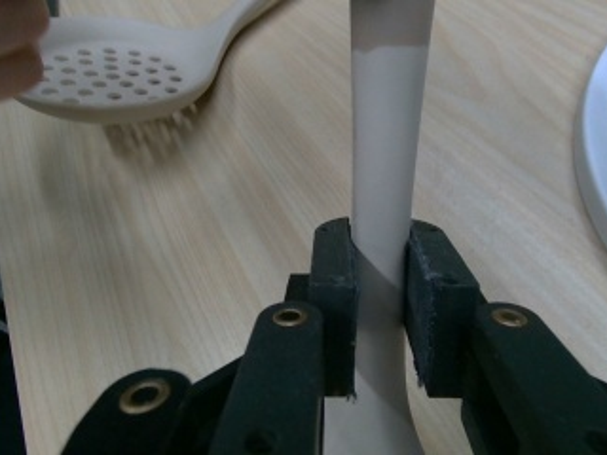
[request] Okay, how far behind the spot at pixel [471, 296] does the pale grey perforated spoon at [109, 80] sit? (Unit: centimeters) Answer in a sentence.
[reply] Taking the spot at pixel [471, 296] as the reference, the pale grey perforated spoon at [109, 80] is farther away by 15 cm.
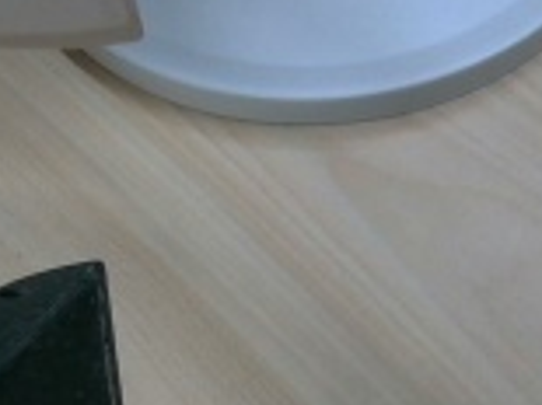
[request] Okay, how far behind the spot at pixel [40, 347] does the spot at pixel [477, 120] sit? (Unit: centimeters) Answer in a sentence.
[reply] Taking the spot at pixel [40, 347] as the reference, the spot at pixel [477, 120] is farther away by 13 cm.
